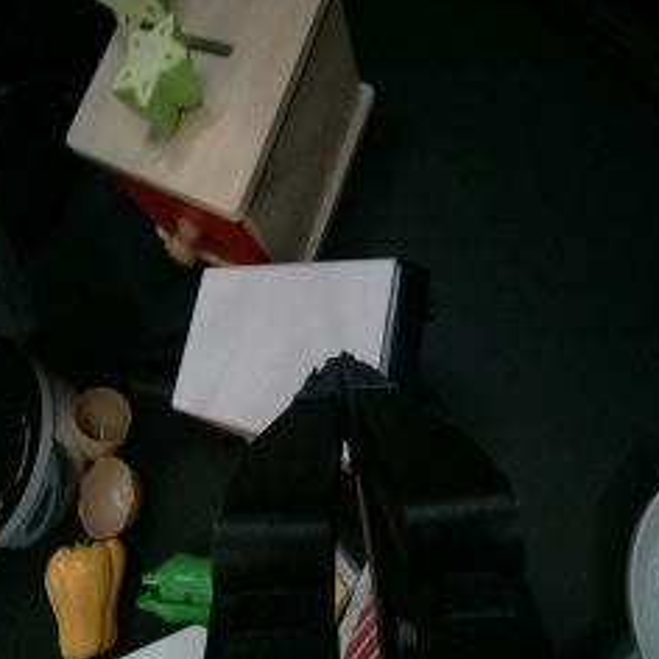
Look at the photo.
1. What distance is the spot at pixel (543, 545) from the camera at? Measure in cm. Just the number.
24.7
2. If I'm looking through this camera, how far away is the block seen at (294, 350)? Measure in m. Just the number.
0.216
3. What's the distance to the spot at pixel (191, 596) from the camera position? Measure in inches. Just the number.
10.4
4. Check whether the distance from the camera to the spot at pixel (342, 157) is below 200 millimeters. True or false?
false
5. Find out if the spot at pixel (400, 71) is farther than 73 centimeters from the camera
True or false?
false
